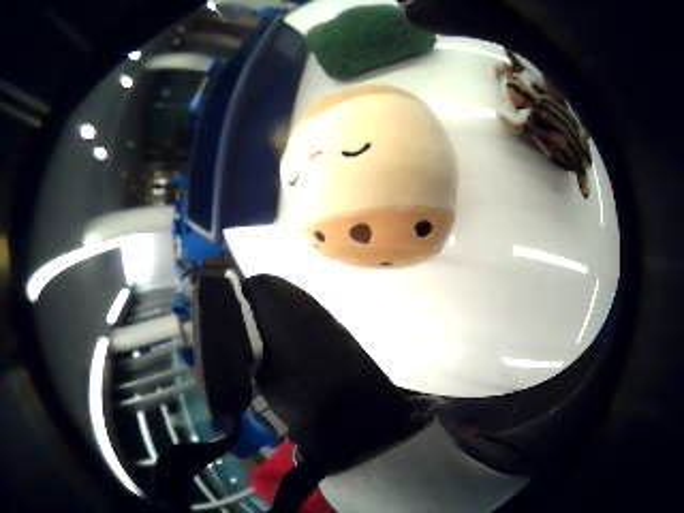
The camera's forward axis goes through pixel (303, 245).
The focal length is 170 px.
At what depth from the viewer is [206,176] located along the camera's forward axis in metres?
0.315

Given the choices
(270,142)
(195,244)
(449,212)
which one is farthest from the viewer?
(195,244)

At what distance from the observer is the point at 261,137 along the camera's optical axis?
0.629ft

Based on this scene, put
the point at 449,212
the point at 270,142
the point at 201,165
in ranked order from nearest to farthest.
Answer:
1. the point at 449,212
2. the point at 270,142
3. the point at 201,165

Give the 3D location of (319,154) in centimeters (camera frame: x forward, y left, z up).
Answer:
(7.3, -0.7, 4.4)

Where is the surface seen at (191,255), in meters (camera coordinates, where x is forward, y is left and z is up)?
(0.758, 0.587, -0.050)

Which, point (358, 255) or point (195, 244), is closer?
point (358, 255)

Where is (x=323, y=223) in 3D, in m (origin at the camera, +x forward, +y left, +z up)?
(0.080, -0.010, 0.011)

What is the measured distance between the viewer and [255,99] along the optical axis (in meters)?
0.164

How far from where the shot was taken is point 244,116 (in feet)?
0.537

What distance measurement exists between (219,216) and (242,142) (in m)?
0.097

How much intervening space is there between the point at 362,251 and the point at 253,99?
229 millimetres

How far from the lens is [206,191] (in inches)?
12.74

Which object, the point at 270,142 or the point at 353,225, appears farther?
the point at 270,142

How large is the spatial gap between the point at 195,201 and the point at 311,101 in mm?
299

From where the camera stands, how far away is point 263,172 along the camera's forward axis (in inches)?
8.27

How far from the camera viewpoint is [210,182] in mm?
325

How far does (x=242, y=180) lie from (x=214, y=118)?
25.6 centimetres

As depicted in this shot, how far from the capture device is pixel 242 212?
20.1 cm

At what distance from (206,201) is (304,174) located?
1.106 ft

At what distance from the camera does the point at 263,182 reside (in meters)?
0.215

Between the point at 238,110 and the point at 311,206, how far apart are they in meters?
0.169

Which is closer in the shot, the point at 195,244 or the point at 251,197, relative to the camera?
the point at 251,197
